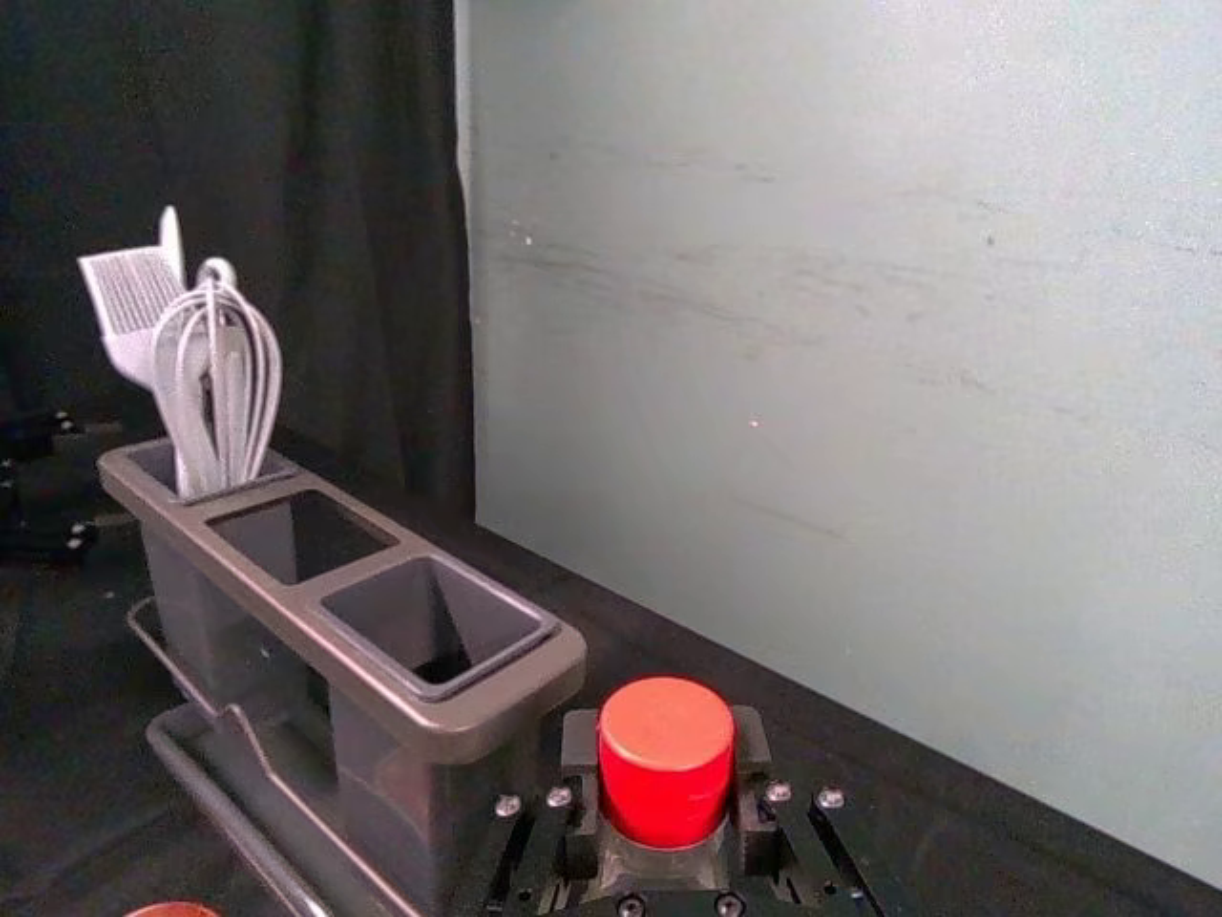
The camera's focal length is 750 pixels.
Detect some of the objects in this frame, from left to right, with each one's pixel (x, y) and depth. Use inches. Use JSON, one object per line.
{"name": "white whisk", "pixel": [216, 363], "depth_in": 11.8}
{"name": "gray utensil holder", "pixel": [442, 681], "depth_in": 11.1}
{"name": "red round object", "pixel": [665, 744], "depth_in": 4.7}

